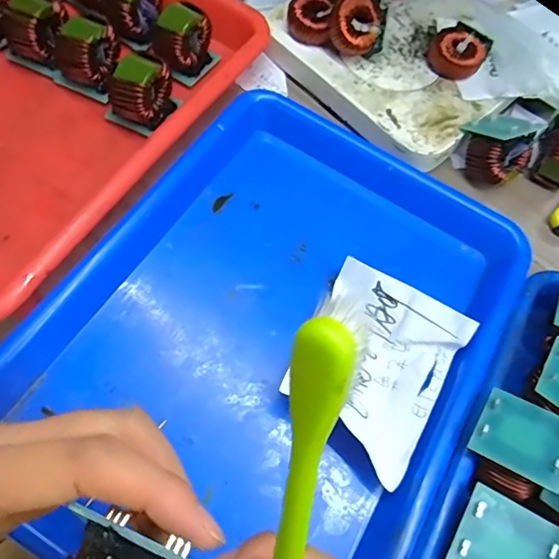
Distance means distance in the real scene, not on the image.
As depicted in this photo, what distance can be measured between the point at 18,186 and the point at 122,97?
100 millimetres

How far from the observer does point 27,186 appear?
1.160 ft

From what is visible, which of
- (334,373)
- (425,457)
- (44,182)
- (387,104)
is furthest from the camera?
(387,104)

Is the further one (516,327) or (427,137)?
(427,137)

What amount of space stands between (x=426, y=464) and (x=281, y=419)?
0.089 metres

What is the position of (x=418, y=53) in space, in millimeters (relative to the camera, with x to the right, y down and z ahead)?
(124, -201, 430)

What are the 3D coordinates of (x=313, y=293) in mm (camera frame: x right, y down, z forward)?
(24, 10, 342)

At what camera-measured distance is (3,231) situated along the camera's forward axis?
335mm

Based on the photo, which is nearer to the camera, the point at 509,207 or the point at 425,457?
the point at 425,457

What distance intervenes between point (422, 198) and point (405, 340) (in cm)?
11.3

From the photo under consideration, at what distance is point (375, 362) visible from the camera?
0.326 metres

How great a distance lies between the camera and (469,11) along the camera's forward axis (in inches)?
18.01

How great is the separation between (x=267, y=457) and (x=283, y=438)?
0.015 meters

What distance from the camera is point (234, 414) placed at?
300 millimetres

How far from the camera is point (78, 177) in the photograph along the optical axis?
14.39 inches

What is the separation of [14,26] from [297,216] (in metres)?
0.265

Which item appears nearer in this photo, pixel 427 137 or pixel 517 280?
pixel 517 280

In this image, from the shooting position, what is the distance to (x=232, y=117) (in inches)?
14.59

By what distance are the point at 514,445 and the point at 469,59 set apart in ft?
1.015

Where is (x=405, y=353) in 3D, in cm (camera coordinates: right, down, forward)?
(8.4, 5.0, 32.4)

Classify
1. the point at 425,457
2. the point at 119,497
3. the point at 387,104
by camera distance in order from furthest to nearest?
the point at 387,104
the point at 425,457
the point at 119,497

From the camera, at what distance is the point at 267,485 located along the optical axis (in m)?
0.283

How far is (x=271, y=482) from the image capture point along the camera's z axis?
0.284m
